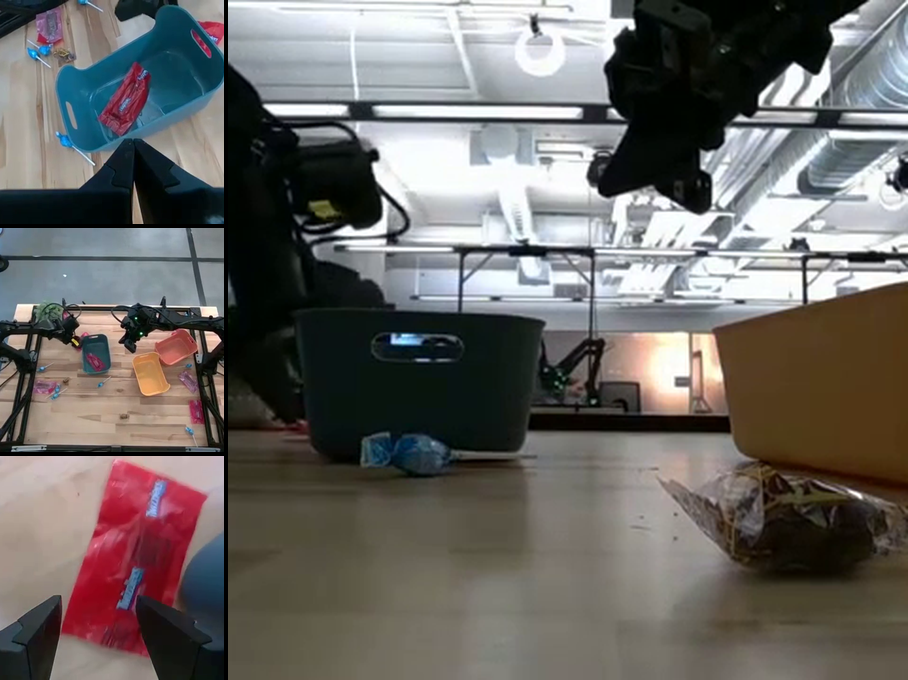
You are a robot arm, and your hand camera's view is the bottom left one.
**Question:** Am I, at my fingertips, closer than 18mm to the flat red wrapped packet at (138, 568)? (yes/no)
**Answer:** no

